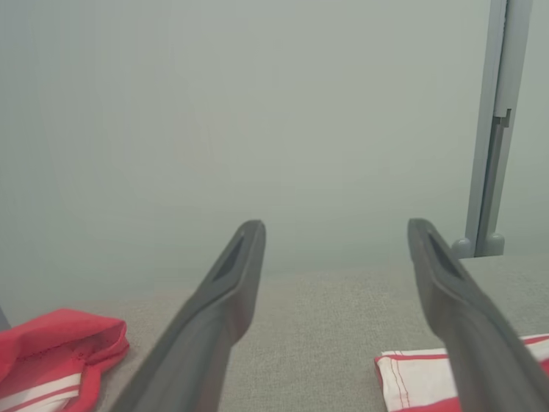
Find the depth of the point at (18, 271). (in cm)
Approximately 74.7 centimetres.

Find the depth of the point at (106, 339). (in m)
It's 0.325 metres away.

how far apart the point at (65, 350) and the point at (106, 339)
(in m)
They're about 0.030 metres apart.

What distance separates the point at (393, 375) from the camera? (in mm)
I'd estimate 250 millimetres.

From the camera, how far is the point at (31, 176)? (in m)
Somewhere near 0.674 metres.

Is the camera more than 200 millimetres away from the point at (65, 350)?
Yes

